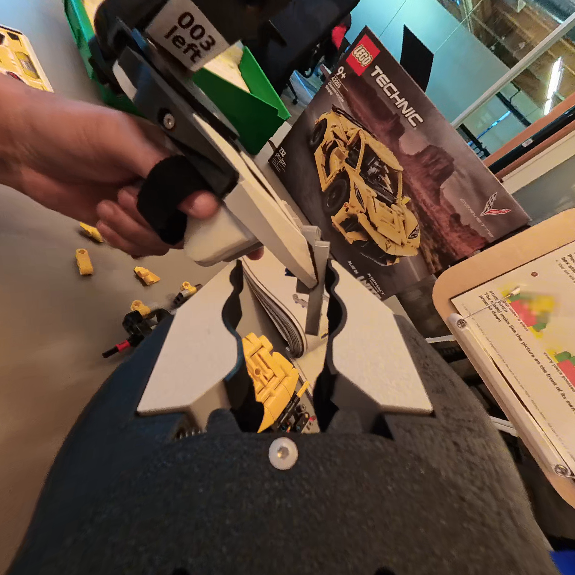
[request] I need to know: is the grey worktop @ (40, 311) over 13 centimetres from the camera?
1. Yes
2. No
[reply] 1. Yes
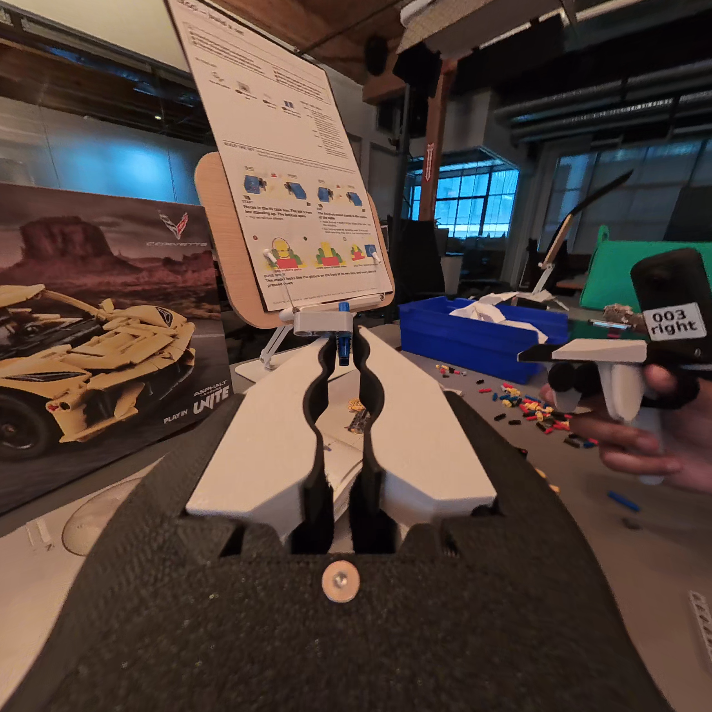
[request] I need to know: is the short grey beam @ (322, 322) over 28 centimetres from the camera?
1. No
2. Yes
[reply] 1. No
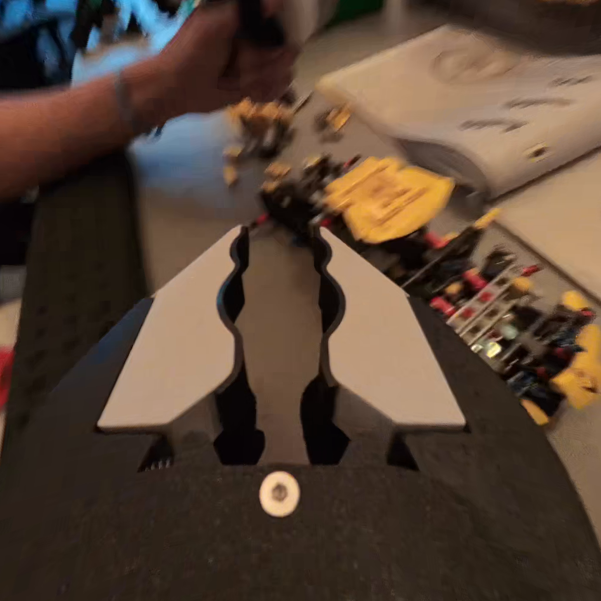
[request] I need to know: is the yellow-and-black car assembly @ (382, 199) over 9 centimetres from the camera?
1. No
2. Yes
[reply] 2. Yes
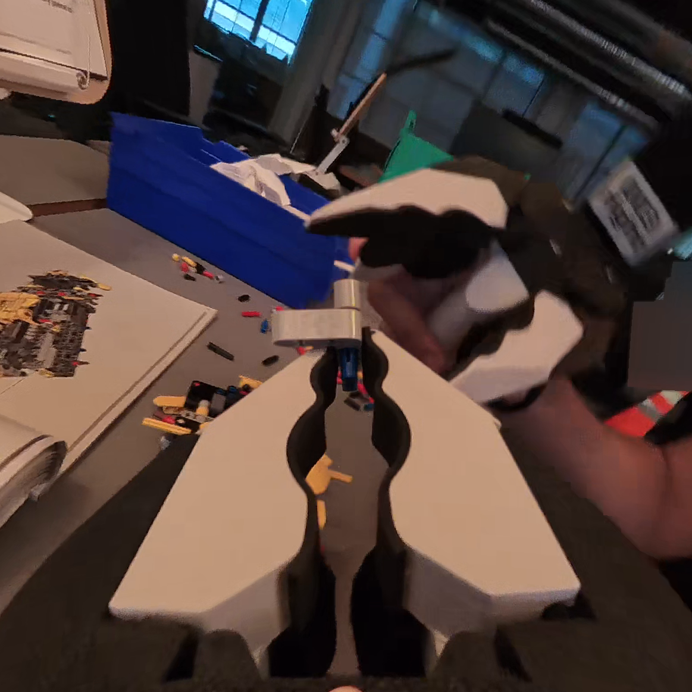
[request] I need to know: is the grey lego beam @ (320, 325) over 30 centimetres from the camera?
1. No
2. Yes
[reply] 1. No
